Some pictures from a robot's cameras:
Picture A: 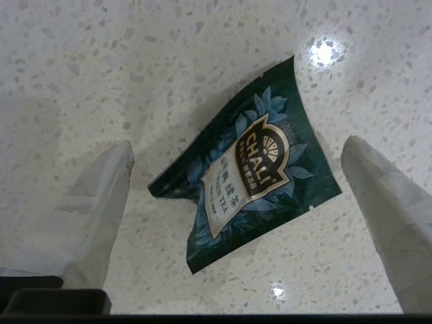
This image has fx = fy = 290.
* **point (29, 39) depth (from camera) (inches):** 5
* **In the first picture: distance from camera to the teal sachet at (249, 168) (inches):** 6
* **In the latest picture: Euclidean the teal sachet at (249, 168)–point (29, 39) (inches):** 5
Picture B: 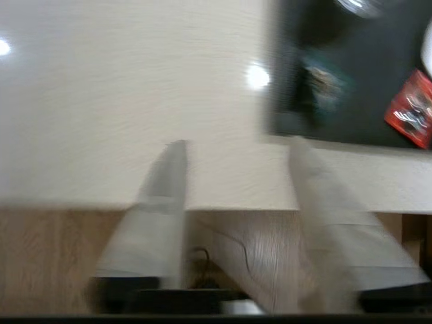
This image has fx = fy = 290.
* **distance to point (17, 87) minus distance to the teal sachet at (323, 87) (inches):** -3
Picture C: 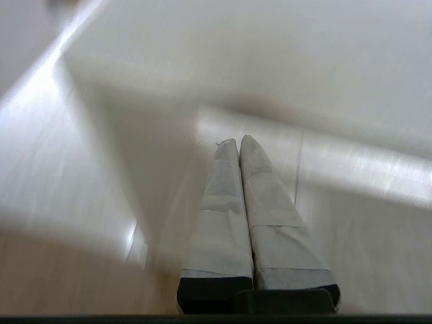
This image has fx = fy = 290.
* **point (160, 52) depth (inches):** 16
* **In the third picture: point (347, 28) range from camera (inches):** 18
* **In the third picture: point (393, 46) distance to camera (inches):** 18
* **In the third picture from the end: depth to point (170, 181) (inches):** 6
